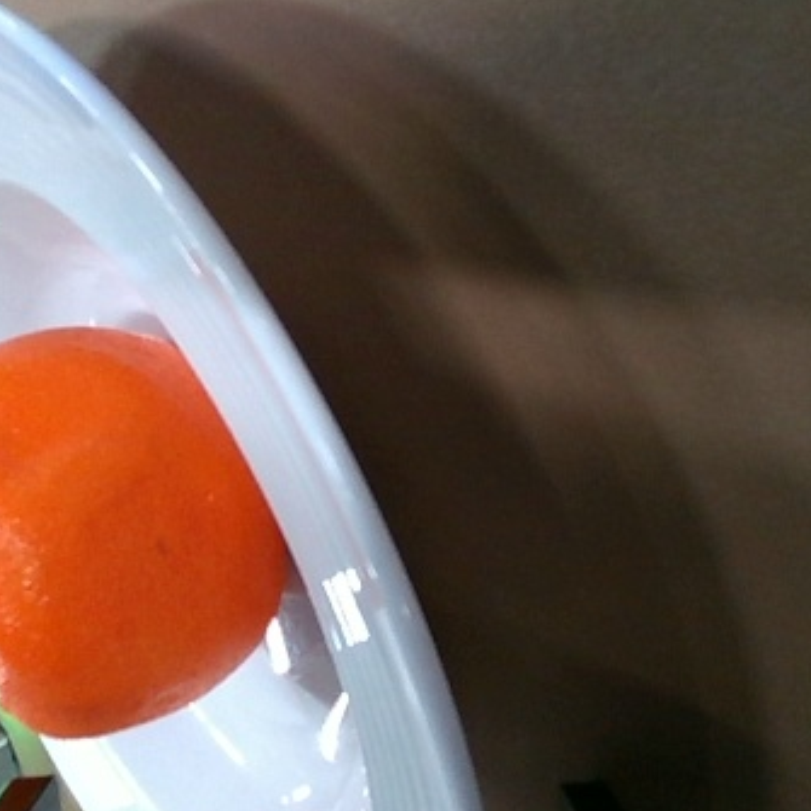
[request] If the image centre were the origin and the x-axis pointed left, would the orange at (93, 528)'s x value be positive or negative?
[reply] positive
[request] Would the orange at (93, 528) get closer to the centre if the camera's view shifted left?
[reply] yes
